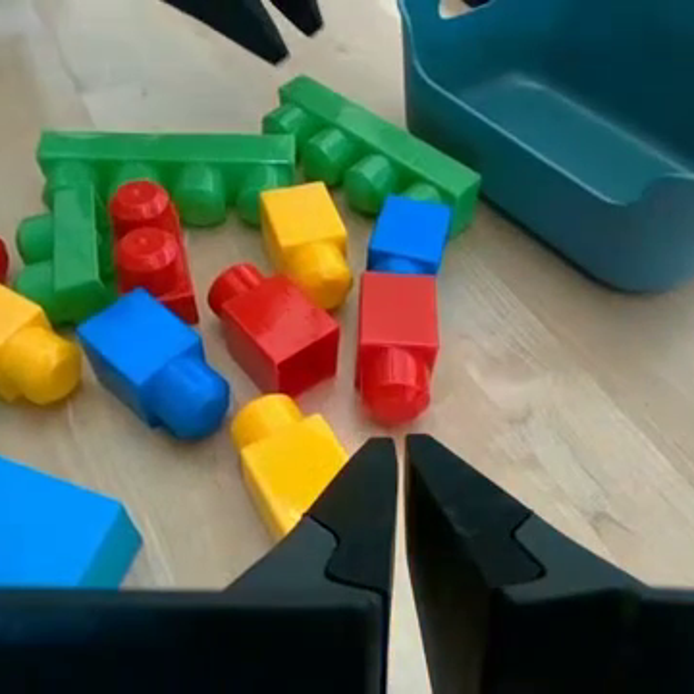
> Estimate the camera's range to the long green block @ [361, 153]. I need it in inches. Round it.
About 13 in.
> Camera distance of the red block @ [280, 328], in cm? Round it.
About 24 cm.
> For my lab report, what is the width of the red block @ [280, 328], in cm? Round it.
About 4 cm.
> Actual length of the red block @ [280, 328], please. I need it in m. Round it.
About 0.06 m.
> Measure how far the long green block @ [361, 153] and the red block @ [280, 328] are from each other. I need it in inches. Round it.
About 5 in.
